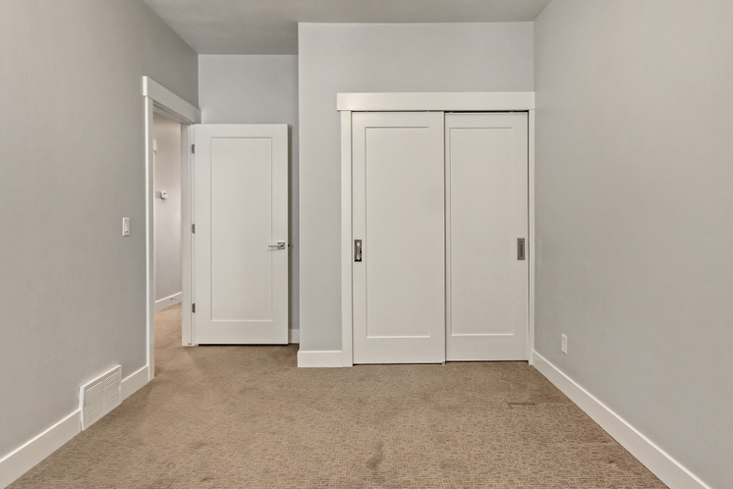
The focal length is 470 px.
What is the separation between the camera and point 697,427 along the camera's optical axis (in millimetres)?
1852

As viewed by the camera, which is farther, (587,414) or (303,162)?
(303,162)

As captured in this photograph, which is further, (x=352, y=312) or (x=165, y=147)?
(x=165, y=147)

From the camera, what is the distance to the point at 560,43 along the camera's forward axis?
3.07 metres

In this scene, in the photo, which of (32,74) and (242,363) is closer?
(32,74)

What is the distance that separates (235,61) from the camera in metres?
4.39

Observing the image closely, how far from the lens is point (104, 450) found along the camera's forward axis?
2.46 m

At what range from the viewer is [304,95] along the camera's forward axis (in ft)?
11.9

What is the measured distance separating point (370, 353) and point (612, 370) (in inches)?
70.6

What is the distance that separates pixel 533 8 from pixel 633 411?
2.77 metres

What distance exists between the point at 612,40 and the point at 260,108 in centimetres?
307

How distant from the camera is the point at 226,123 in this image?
4405mm

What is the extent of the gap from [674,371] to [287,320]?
3.16 metres

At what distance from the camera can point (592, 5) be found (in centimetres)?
261

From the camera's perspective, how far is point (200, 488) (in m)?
2.09

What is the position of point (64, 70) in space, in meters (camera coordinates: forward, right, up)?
(2.48, -1.60, 0.93)

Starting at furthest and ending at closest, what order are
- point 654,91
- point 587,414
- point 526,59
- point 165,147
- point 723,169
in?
1. point 165,147
2. point 526,59
3. point 587,414
4. point 654,91
5. point 723,169

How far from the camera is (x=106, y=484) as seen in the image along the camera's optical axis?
215 cm

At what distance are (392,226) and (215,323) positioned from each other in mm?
1936

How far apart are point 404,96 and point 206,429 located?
2629mm

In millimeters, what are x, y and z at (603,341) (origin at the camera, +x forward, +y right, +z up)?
(2579, 1306, -527)

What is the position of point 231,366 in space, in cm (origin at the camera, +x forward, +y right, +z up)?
(378, -106, -95)

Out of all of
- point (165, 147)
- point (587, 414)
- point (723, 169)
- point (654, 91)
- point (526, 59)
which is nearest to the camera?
point (723, 169)
